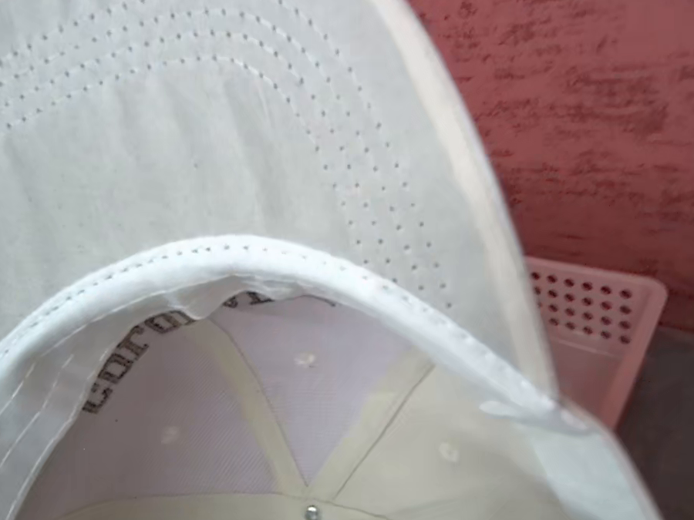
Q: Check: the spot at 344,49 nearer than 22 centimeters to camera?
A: yes
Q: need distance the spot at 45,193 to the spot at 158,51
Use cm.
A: 4.5 centimeters
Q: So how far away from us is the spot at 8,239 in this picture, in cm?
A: 12.5 centimeters
